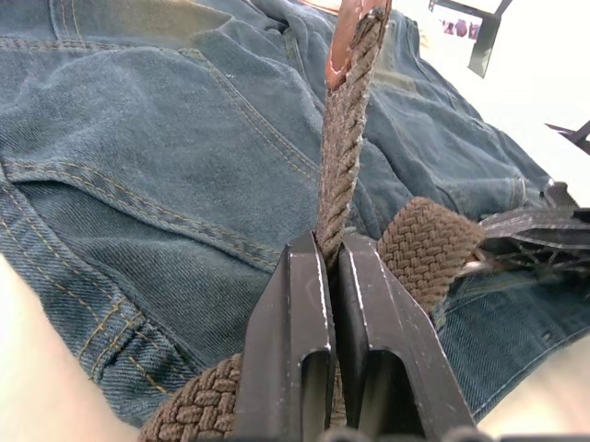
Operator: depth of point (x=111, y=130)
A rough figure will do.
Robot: 16 cm
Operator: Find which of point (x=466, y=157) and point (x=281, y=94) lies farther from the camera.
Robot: point (x=466, y=157)
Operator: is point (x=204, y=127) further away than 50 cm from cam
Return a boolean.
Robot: false
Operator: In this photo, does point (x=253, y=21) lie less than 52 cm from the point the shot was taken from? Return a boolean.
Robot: true
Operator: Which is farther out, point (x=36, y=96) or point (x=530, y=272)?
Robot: point (x=530, y=272)
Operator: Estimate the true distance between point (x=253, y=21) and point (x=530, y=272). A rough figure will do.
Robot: 31 cm
